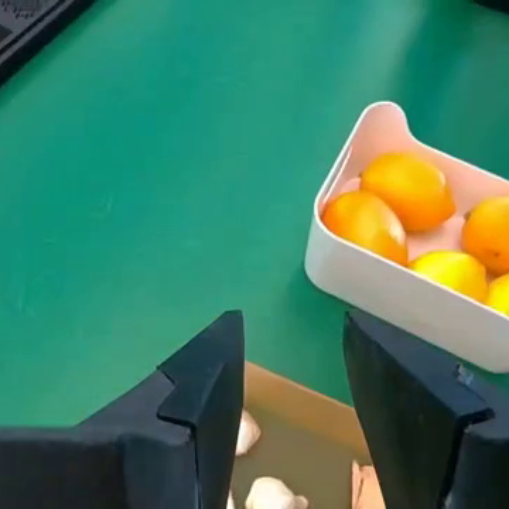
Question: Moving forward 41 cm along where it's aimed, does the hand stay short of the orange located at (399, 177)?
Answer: nope

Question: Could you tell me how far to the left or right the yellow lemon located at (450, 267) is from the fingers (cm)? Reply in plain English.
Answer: The left/right displacement of the yellow lemon located at (450, 267) relative to the tool tip is 12.7 cm to the right.

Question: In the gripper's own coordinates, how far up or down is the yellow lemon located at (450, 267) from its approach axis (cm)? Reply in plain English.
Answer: For the arm to point straight at the yellow lemon located at (450, 267), its up/down shift in the end effector's frame is 5.9 cm down.

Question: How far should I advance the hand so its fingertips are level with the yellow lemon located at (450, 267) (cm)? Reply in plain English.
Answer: Projected onto the approach axis, the distance from the fingertips to the yellow lemon located at (450, 267) comes to 20.0 cm.

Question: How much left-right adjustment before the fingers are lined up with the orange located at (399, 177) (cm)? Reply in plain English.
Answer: The left/right gap between the gripper fingers and the orange located at (399, 177) measures 10.2 cm to the right.

